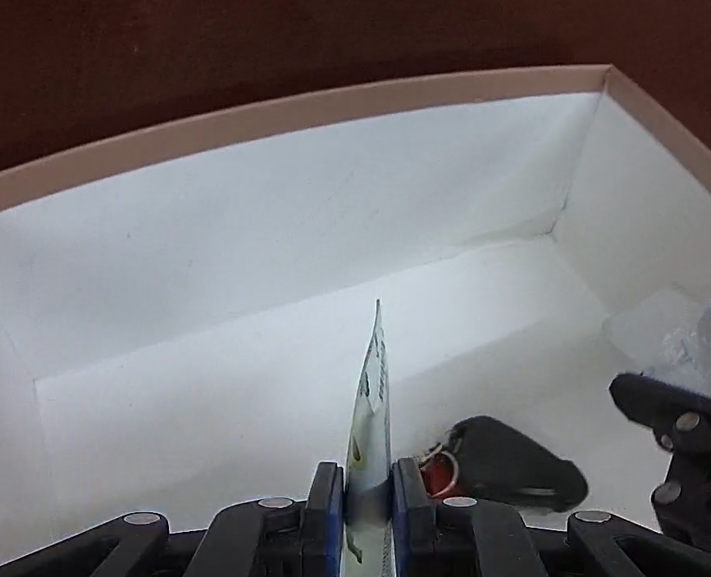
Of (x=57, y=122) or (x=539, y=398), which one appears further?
(x=539, y=398)

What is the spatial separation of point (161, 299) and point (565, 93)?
21.0 centimetres

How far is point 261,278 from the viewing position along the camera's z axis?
0.930ft

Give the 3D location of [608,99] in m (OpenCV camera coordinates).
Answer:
(0.125, -0.096, 0.277)

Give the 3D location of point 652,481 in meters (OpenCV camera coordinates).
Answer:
(0.144, 0.091, 0.262)

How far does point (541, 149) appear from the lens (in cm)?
29.4

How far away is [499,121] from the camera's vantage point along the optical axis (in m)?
0.269

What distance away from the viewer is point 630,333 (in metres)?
0.204

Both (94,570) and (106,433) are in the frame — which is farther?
(106,433)

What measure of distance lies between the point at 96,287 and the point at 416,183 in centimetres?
14.9

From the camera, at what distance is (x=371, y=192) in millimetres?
271

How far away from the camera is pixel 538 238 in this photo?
0.352 m

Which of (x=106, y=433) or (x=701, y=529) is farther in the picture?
(x=106, y=433)

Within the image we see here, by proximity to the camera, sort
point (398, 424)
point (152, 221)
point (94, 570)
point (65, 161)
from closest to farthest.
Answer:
point (94, 570) → point (65, 161) → point (152, 221) → point (398, 424)

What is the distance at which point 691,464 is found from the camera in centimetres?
14.0

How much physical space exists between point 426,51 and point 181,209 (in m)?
0.119

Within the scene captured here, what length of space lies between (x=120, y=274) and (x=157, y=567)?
18.0cm

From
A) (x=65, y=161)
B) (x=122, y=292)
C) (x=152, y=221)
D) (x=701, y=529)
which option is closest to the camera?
(x=701, y=529)

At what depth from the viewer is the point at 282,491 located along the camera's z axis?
245 millimetres

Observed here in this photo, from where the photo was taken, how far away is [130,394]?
26.7 cm

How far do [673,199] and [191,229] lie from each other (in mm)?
216

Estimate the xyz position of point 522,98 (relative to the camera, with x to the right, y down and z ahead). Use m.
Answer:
(0.076, -0.088, 0.265)

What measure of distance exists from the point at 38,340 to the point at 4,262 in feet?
0.169
